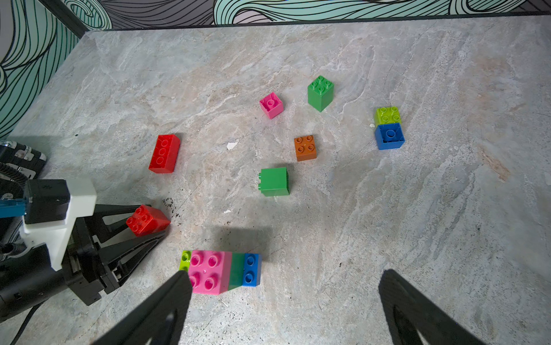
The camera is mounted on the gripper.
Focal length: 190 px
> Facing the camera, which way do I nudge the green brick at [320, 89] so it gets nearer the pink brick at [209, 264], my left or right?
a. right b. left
a
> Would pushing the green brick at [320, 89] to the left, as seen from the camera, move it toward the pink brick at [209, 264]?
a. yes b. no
a
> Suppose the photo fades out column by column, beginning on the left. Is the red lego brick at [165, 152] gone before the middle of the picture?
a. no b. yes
b
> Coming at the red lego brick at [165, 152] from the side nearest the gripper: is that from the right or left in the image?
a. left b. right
b
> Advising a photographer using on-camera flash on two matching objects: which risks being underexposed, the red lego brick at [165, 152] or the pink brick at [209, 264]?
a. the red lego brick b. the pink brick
a
